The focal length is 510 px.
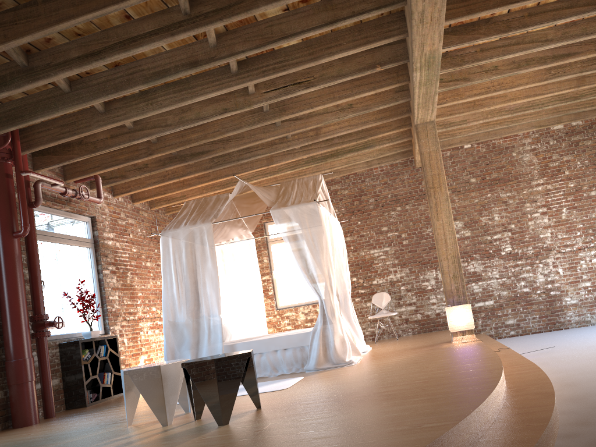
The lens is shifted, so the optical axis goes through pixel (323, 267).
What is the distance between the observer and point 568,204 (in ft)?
30.7

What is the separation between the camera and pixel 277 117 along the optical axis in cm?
670

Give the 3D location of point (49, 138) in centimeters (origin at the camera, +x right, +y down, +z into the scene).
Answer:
(-319, -151, 596)

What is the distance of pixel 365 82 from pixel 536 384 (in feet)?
13.8

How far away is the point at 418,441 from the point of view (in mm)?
2506

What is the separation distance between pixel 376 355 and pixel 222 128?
3.69 m

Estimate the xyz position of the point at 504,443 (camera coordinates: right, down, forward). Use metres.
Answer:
(0.99, 0.95, 2.79)

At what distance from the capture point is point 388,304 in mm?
9842

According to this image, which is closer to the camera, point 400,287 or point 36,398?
point 36,398

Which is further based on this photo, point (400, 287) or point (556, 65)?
point (400, 287)

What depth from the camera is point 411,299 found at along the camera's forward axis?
9.77 metres

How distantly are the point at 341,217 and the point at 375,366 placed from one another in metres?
4.80

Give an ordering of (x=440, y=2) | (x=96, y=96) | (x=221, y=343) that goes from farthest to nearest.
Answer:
1. (x=221, y=343)
2. (x=96, y=96)
3. (x=440, y=2)

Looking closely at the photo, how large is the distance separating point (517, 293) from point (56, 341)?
24.7 feet

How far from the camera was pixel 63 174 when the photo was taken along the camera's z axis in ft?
23.7

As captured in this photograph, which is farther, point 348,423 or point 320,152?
point 320,152

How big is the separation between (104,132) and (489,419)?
224 inches

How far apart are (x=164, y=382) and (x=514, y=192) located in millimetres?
7591

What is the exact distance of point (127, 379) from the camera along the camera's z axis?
14.7 ft

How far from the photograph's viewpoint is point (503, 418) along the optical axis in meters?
3.31

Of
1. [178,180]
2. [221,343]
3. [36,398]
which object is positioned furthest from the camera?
[178,180]

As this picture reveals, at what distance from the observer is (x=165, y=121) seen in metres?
6.34

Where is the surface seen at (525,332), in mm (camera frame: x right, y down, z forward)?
(3694, 1170, 9363)
